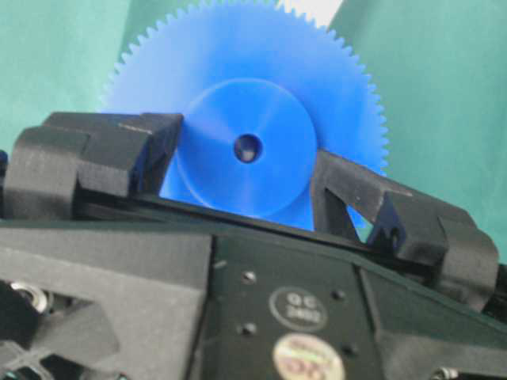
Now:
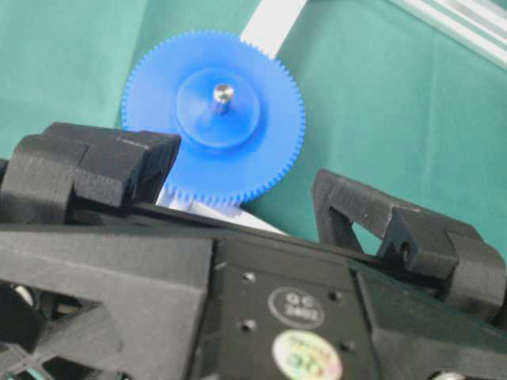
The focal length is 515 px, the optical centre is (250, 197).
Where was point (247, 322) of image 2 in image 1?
moved
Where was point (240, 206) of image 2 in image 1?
hidden
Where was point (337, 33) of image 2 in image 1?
[390, 17]
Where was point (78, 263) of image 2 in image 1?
moved
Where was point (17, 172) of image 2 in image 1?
moved
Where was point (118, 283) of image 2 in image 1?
moved
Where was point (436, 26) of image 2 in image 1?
out of view
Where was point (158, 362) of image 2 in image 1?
moved
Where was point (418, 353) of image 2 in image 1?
moved
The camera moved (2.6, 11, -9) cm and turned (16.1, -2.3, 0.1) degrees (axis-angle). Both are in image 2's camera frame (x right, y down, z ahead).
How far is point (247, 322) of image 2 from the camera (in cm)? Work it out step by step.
Match in image 1: it moved, so can't triangulate
Depth by eye ~ 8.0 cm
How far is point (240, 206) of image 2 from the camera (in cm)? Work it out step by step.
Match in image 1: hidden, so can't triangulate
Depth by eye ~ 36.8 cm
